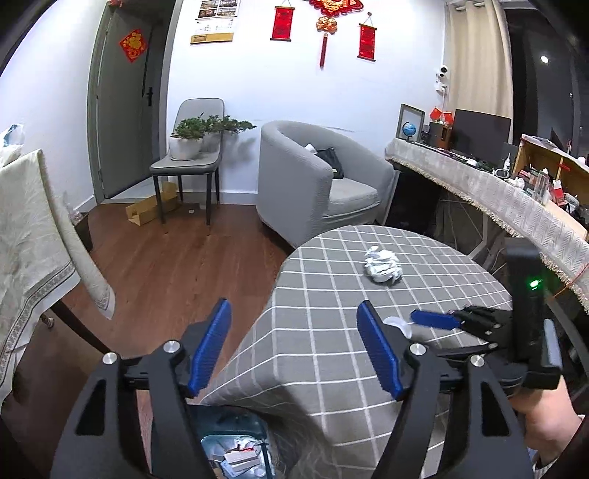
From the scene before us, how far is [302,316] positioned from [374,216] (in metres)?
1.269

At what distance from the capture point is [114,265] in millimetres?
951

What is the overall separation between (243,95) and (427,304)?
1.599 m

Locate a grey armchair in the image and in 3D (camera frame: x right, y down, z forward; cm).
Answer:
(317, 188), at (10.0, -22.6, 90.0)

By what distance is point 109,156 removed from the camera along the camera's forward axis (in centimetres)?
152.8

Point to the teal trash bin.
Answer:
(236, 450)

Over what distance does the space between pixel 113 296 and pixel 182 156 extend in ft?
3.272

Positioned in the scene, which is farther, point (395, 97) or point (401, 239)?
point (395, 97)

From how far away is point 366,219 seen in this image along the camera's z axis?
1.314m

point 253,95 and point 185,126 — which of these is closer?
point 185,126

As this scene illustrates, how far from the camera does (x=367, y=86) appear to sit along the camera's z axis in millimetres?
1306

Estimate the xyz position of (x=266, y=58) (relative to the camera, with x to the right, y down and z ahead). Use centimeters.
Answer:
(-17.8, -127.0, 115.7)

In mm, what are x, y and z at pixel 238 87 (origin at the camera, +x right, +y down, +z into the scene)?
(-374, -1081, 1255)

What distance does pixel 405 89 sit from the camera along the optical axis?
51.48 inches

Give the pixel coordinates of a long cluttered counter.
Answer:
[497,192]

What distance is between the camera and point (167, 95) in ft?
3.942

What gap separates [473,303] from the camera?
28.6cm

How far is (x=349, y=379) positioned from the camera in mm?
185

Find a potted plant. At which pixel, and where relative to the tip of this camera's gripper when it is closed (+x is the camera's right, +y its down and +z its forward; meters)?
[191,147], offset (-0.589, -0.597, 1.017)

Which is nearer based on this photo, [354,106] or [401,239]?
[401,239]

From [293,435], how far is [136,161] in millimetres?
2670
